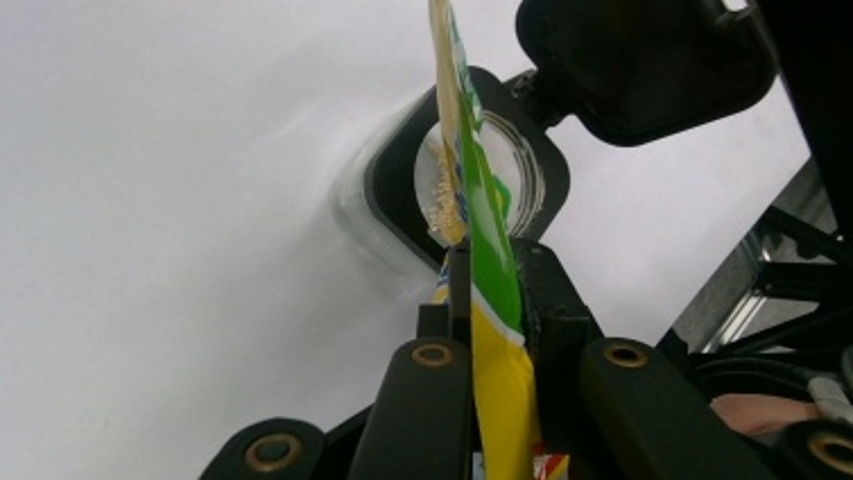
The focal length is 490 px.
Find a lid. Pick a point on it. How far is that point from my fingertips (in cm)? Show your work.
Where the fingertips would meet: pixel (491, 280), depth ≈ 11.2 cm
Lid: pixel (652, 64), depth ≈ 16.9 cm
Forward = object depth - fingertip depth = 16.9 - 11.2 = 5.7 cm
Right of the fingertips ≈ 6.1 cm
Down from the fingertips ≈ -7.4 cm
Total distance = √(forward² + right² + down²) = √(5.7² + 6.1² + (-7.4)²) = 11.2 cm
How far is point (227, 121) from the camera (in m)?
0.231
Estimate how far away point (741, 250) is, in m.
1.449
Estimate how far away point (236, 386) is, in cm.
23.9
